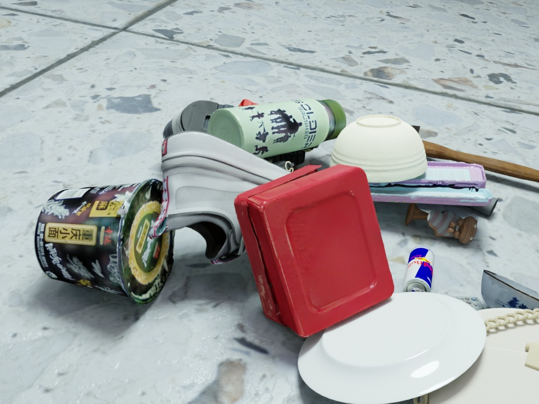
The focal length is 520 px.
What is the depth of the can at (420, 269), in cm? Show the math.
Edges: (422, 246), (416, 291)
Real span across the view ~ 5.6 cm
Span in the image = sqrt((422 - 416)**2 + (291 - 246)**2) = 45 px
Distance from the camera = focal length * real span / span in the image = 520 * 5.6 / 45 = 64.7 cm
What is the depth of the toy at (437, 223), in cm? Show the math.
Edges: (406, 215), (476, 232)
Real span across the view ~ 10.3 cm
Span in the image = sqrt((476 - 406)**2 + (232 - 215)**2) = 72 px
Distance from the camera = focal length * real span / span in the image = 520 * 10.3 / 72 = 74.4 cm
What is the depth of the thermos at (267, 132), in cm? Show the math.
Edges: (206, 132), (345, 116)
Real span across the view ~ 20.7 cm
Span in the image = sqrt((345 - 206)**2 + (132 - 116)**2) = 140 px
Distance from the camera = focal length * real span / span in the image = 520 * 20.7 / 140 = 76.9 cm
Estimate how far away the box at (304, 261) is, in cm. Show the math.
Edges: (294, 171), (337, 323)
Real span across the view ~ 17.1 cm
Span in the image = sqrt((337 - 294)**2 + (323 - 171)**2) = 158 px
Distance from the camera = focal length * real span / span in the image = 520 * 17.1 / 158 = 56.3 cm
